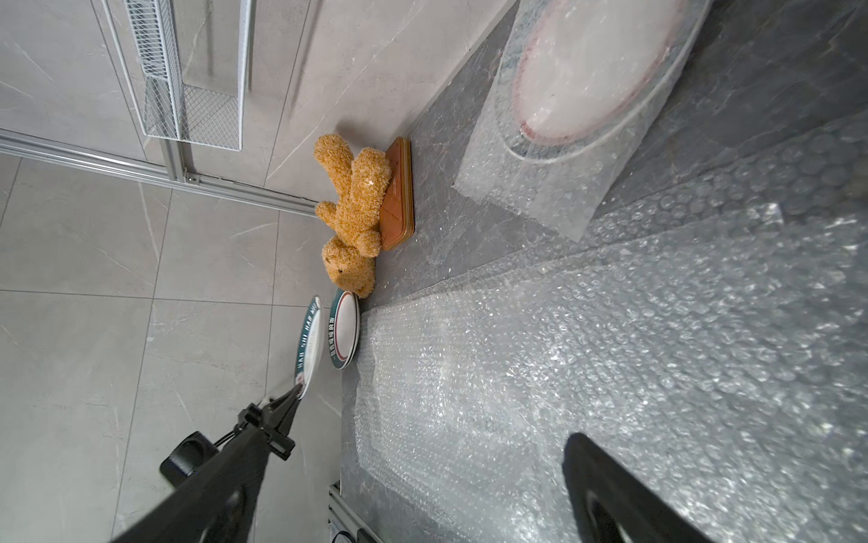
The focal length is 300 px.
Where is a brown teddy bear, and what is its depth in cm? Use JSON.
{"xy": [360, 176], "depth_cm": 53.8}
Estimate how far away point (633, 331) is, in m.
0.241
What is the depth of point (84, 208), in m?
0.667
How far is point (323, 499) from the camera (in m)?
0.779
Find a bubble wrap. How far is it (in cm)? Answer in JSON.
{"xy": [682, 342], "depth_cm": 21.5}
